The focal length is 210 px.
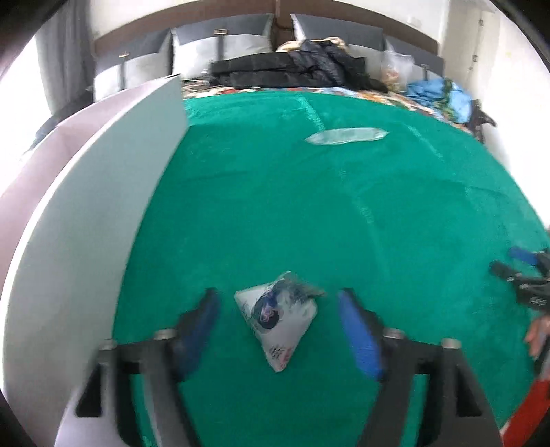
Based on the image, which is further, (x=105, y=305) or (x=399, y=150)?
(x=399, y=150)

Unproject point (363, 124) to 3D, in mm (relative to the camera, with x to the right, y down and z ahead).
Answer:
(158, -204, 327)

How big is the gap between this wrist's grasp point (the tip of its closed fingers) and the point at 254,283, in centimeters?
2.9

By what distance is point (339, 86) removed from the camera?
0.709m

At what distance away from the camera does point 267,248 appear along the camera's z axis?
172mm

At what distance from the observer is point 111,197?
126 millimetres

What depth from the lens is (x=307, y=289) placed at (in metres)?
0.140

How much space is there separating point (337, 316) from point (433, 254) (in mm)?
127

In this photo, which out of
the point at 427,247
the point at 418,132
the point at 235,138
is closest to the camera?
the point at 427,247

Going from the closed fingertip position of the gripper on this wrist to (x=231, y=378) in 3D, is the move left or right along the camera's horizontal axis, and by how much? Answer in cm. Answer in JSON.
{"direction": "left", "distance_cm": 3.0}

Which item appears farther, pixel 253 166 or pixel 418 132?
pixel 418 132

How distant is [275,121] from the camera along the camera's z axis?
312mm

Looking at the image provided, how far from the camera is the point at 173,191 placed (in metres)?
0.209

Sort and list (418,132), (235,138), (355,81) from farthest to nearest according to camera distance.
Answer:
(355,81) > (418,132) > (235,138)

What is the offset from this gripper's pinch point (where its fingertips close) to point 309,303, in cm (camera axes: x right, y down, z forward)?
(2.1, 0.9, 0.1)

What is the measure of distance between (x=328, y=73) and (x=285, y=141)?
0.702 metres

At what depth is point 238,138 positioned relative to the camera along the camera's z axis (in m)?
0.275

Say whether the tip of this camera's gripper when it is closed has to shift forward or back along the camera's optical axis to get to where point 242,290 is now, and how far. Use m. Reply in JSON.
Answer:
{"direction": "forward", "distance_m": 0.020}

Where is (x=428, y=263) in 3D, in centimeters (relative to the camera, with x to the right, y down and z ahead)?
(14.8, 2.7, 16.6)

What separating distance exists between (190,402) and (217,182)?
207mm

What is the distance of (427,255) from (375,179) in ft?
0.370

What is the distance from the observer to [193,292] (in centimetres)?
14.7

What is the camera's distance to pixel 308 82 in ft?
2.254

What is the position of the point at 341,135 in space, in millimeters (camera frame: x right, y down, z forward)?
(101, -156, 292)

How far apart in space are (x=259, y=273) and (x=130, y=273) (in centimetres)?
11.6

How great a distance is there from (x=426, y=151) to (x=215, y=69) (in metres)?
0.833
